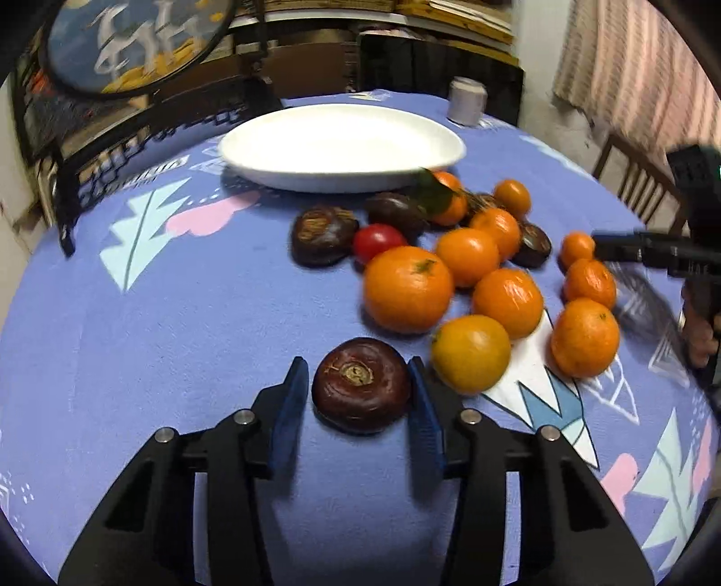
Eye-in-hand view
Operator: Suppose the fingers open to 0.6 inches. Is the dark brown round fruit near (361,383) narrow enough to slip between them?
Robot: No.
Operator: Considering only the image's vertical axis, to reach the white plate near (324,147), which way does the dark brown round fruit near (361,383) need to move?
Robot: Up.
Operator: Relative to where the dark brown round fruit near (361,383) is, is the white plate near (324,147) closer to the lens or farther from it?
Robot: Farther.
